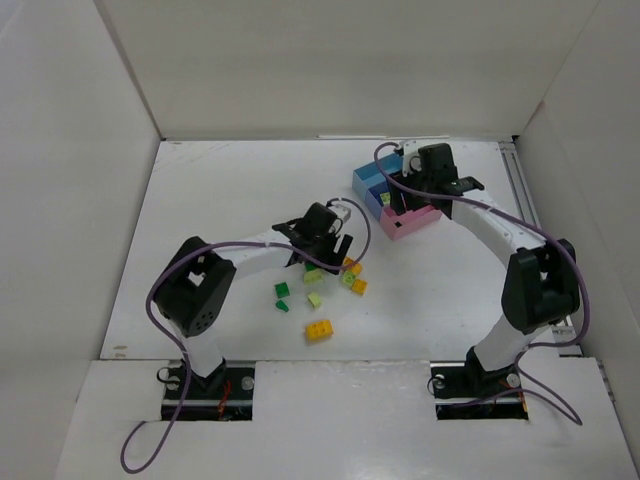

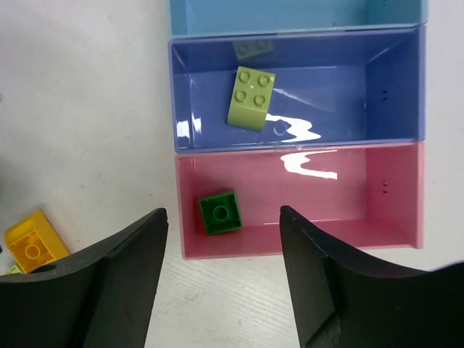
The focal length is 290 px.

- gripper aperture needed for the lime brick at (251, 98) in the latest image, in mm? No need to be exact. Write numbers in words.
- Thirty-one millimetres
